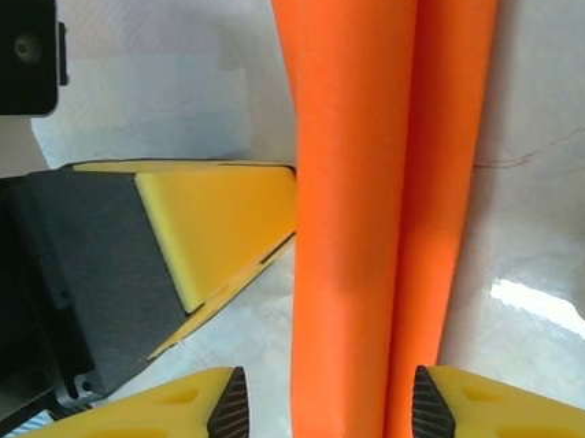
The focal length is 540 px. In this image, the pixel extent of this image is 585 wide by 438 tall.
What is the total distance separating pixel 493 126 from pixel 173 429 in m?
0.075

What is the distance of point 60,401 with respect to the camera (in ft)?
0.498

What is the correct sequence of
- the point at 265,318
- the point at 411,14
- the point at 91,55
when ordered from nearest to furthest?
1. the point at 411,14
2. the point at 265,318
3. the point at 91,55

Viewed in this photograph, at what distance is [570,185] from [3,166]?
0.515ft

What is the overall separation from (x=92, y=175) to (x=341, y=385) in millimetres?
76

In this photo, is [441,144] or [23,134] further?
[23,134]

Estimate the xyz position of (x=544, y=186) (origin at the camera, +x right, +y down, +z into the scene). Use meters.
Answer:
(0.046, -0.006, 0.095)

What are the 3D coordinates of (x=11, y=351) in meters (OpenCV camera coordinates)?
(-0.074, 0.035, 0.147)

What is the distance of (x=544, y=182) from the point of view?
3.73 inches

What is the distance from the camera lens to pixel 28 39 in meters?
0.164

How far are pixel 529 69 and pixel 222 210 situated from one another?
0.075 m

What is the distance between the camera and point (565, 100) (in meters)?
0.088

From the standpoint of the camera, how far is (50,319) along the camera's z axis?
0.151 metres

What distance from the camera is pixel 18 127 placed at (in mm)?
173

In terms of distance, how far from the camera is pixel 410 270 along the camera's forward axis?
10.7 cm

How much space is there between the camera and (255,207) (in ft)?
0.441

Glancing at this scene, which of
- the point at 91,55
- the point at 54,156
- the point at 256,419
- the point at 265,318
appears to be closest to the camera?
the point at 265,318

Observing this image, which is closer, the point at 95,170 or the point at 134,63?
the point at 95,170

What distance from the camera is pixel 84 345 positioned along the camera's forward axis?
0.144 metres

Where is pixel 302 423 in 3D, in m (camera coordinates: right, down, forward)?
(0.002, 0.045, 0.121)

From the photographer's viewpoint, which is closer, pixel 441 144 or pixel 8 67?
pixel 441 144

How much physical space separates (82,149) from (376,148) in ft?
0.862

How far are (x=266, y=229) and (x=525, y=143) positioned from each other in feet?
0.213
